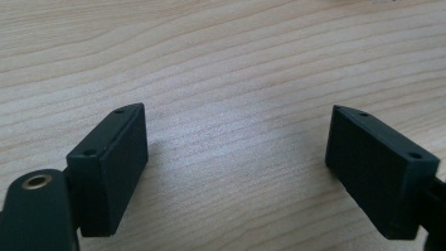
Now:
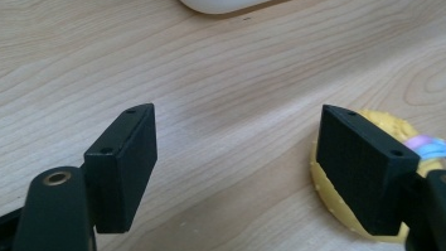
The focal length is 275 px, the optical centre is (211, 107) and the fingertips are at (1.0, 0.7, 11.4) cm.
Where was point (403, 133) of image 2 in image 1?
out of view
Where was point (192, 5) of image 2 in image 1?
out of view
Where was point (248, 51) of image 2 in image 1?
[402, 39]
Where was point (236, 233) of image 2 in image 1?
out of view
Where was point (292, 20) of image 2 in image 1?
out of view
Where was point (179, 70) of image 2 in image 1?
[307, 52]
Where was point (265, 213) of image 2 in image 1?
out of view
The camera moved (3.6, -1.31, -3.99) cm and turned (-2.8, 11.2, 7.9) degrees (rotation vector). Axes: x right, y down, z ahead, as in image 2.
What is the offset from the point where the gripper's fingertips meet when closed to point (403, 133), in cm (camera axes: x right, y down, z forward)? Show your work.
Same point in image 1: out of view, so can't triangulate
Depth ≈ 14.8 cm
Right of the camera ≈ 10.5 cm
Down from the camera ≈ 1.4 cm
From the fingertips = (right, down, depth) - fingertips = (10.5, 1.4, 14.8) - (1.0, 0.7, 11.4) = (9.5, 0.7, 3.4) cm
If I closed now, would that point be between the fingertips? no
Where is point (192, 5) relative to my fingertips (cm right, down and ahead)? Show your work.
Same point in image 1: out of view, so can't triangulate
Depth ≈ 18.7 cm
Right of the camera = (x - centre x) × depth / focal length = (192 - 211) × 18.7 / 275 = -1.3 cm
Down from the camera = (y - centre y) × depth / focal length = (5 - 107) × 18.7 / 275 = -6.9 cm
From the fingertips = (right, down, depth) - fingertips = (-1.3, -6.9, 18.7) - (1.0, 0.7, 11.4) = (-2.3, -7.6, 7.3) cm
If I closed now, would that point be between the fingertips? no
